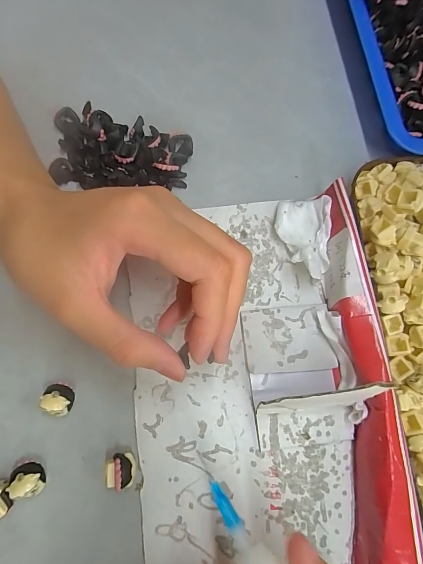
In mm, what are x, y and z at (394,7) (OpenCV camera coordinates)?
(123, -185, 223)

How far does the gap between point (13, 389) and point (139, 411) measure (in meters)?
0.071

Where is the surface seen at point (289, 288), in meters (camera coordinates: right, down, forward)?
(0.048, 0.004, 0.202)

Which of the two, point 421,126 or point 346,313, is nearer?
point 346,313

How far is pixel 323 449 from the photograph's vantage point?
0.591 ft

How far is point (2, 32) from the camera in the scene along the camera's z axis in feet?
0.760

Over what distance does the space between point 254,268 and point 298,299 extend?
32 mm

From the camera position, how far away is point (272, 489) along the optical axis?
17.5 cm

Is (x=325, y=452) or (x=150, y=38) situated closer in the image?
(x=325, y=452)

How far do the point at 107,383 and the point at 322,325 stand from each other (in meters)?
0.126

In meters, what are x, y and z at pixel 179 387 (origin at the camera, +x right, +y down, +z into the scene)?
(-0.018, 0.059, 0.186)

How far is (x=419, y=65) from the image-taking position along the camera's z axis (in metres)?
0.226

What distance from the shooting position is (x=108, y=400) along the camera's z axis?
7.25 inches

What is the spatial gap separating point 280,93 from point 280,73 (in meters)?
0.019

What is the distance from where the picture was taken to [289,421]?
18.0 cm

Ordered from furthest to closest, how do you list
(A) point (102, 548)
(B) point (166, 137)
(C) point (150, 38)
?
1. (C) point (150, 38)
2. (B) point (166, 137)
3. (A) point (102, 548)

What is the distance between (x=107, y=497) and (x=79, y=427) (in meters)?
0.038

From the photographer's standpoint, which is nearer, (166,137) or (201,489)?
(201,489)

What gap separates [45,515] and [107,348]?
10.4 cm

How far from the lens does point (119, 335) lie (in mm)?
138

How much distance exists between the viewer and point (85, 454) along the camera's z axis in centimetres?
17.7

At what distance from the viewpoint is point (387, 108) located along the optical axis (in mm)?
218

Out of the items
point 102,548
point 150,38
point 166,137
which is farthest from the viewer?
point 150,38
